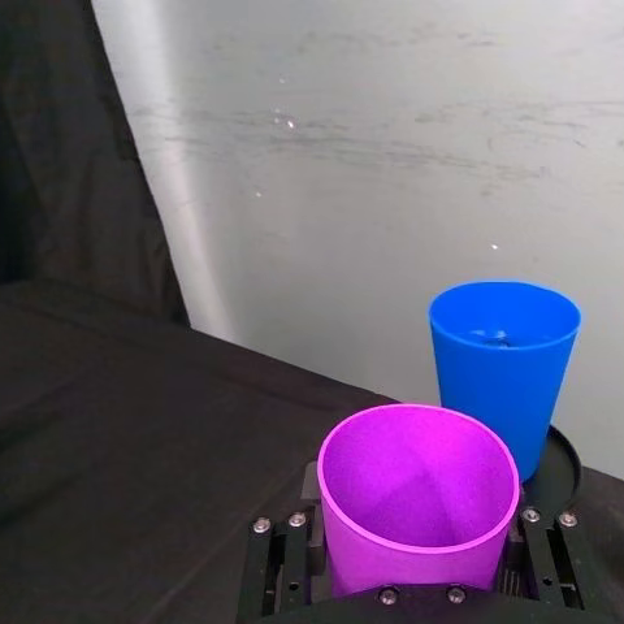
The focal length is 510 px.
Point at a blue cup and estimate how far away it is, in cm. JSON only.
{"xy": [503, 358], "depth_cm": 19.1}
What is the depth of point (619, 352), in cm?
61.9
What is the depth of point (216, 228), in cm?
93.5
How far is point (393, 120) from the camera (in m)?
0.654
